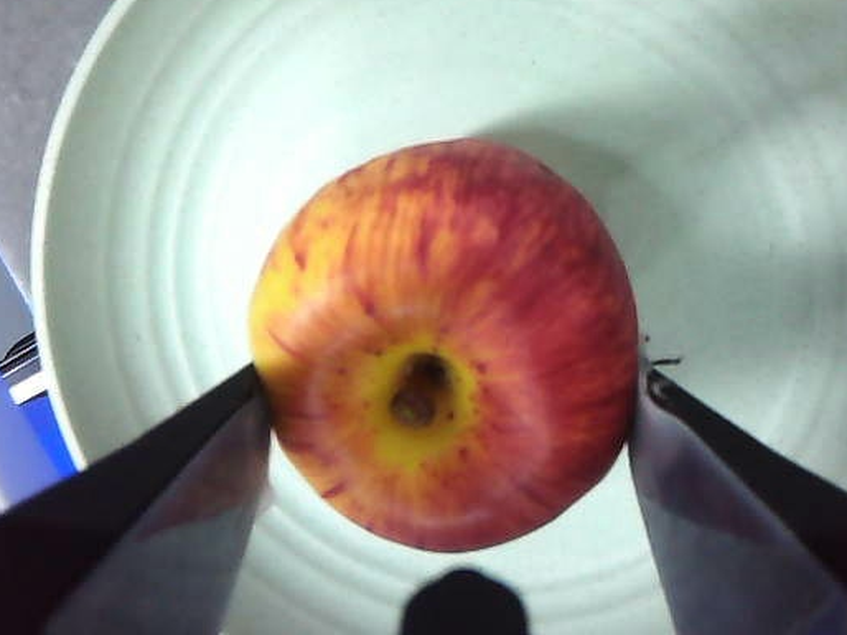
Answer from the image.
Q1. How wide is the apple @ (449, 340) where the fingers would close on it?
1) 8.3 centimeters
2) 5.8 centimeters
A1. 2

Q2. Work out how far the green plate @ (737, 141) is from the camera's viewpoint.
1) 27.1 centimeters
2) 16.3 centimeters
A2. 2

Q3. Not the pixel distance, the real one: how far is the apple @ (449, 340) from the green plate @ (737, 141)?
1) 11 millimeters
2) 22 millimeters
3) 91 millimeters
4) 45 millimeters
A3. 3

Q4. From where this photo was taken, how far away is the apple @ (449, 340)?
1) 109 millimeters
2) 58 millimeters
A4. 1

